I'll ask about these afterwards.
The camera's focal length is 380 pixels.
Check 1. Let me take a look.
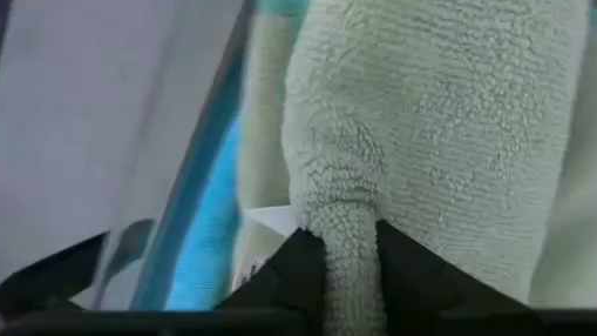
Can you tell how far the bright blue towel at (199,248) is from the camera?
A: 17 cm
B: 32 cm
A
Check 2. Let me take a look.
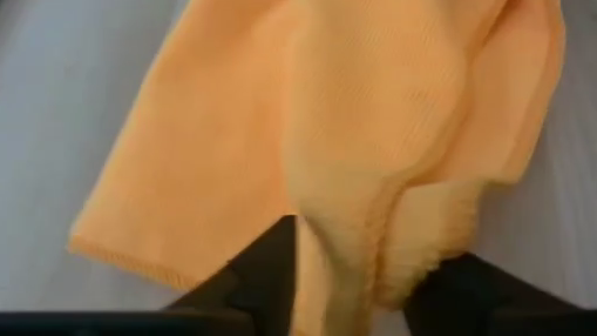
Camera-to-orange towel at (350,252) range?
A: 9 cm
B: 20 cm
A
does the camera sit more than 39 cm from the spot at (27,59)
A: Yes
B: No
B
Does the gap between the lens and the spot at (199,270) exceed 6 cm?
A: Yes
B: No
A
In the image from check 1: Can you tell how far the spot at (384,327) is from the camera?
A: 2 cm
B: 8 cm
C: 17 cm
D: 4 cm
B
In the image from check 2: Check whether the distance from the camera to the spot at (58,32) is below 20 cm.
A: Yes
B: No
B
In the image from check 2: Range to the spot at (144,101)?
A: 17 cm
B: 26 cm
A
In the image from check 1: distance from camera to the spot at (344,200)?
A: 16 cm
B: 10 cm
B
